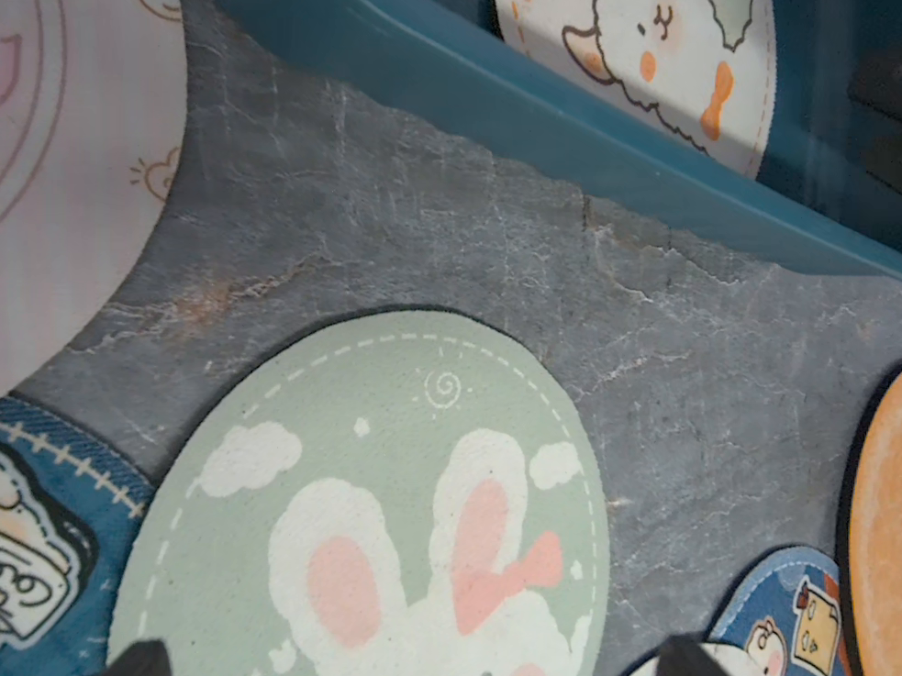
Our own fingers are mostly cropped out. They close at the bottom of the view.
| the bunny coaster @ [367, 576] L-R distance from jaws | 0.3 in to the left |
